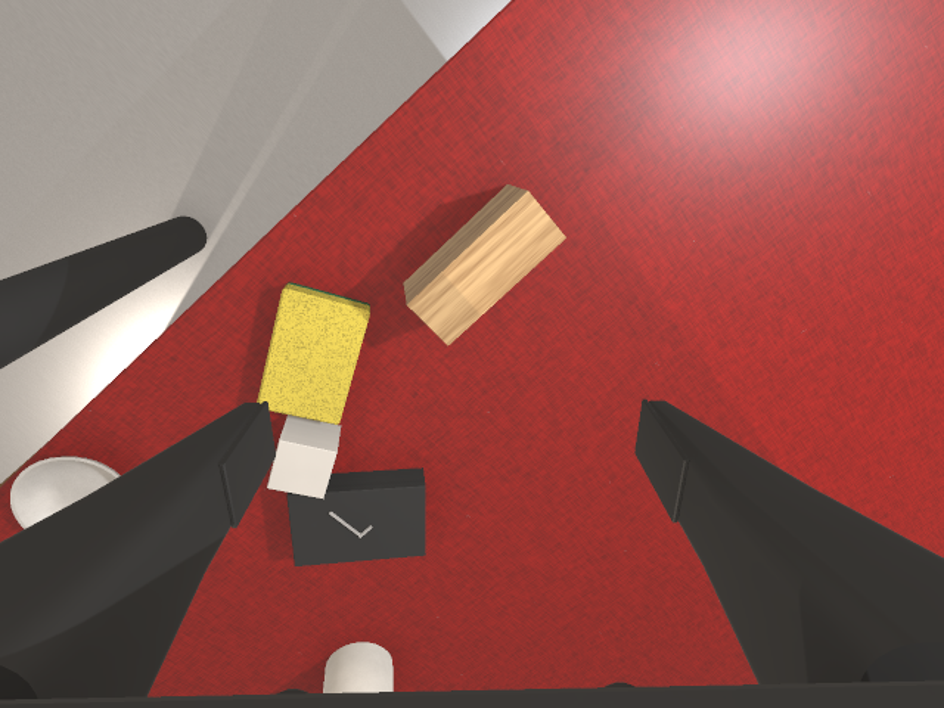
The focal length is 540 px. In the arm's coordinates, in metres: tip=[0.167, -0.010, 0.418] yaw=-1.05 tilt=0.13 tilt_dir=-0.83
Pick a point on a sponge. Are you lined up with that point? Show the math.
Sponge: at (313, 353)
Where the gripper would land: (404, 228)
Offset right in the image: about -0.082 m
Offset up in the image: about -0.101 m
Image right, in the arm's axes = (cos(yaw), sin(yaw)) = (cos(-1.05), sin(-1.05)) = (0.498, -0.867)
Image up, in the arm's axes = (-sin(yaw), cos(yaw)) = (0.867, 0.498)
Move = offset right * image right + offset up * image up = -0.082 * (0.498, -0.867) + (-0.101) * (0.867, 0.498) = (-0.128, 0.021) m
Goal = tip + move = (0.167, -0.010) + (-0.128, 0.021) = (0.039, 0.011) m
Length of the move = sqrt((-0.128)^2 + 0.021^2) = 0.130 m
Lined up (within 0.02 m)? 0.130 >= 0.02, so no
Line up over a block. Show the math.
Block: at (481, 263)
Where the gripper would land: (404, 228)
Offset right in the image: about 0.055 m
Offset up in the image: about -0.017 m
Image right, in the arm's axes = (cos(yaw), sin(yaw)) = (cos(-1.05), sin(-1.05)) = (0.498, -0.867)
Image up, in the arm's axes = (-sin(yaw), cos(yaw)) = (0.867, 0.498)
Move = offset right * image right + offset up * image up = 0.055 * (0.498, -0.867) + (-0.017) * (0.867, 0.498) = (0.013, -0.056) m
Goal = tip + move = (0.167, -0.010) + (0.013, -0.056) = (0.180, -0.066) m
Length of the move = sqrt(0.013^2 + (-0.056)^2) = 0.057 m
Already lined up (within 0.02 m)? 0.057 >= 0.02, so no
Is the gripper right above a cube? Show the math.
Cube: at (304, 456)
Where the gripper would land: (404, 228)
Offset right in the image: about -0.095 m
Offset up in the image: about -0.186 m
Image right, in the arm's axes = (cos(yaw), sin(yaw)) = (cos(-1.05), sin(-1.05)) = (0.498, -0.867)
Image up, in the arm's axes = (-sin(yaw), cos(yaw)) = (0.867, 0.498)
Move = offset right * image right + offset up * image up = -0.095 * (0.498, -0.867) + (-0.186) * (0.867, 0.498) = (-0.209, -0.010) m
Goal = tip + move = (0.167, -0.010) + (-0.209, -0.010) = (-0.042, -0.020) m
Length of the move = sqrt((-0.209)^2 + (-0.010)^2) = 0.209 m
Lined up (within 0.02 m)? 0.209 >= 0.02, so no
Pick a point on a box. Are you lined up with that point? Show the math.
Box: at (360, 509)
Where the gripper would land: (404, 228)
Offset right in the image: about -0.053 m
Offset up in the image: about -0.259 m
Image right, in the arm's axes = (cos(yaw), sin(yaw)) = (cos(-1.05), sin(-1.05)) = (0.498, -0.867)
Image up, in the arm's axes = (-sin(yaw), cos(yaw)) = (0.867, 0.498)
Move = offset right * image right + offset up * image up = -0.053 * (0.498, -0.867) + (-0.259) * (0.867, 0.498) = (-0.251, -0.083) m
Goal = tip + move = (0.167, -0.010) + (-0.251, -0.083) = (-0.084, -0.093) m
Length of the move = sqrt((-0.251)^2 + (-0.083)^2) = 0.264 m
Lined up (within 0.02 m)? 0.264 >= 0.02, so no
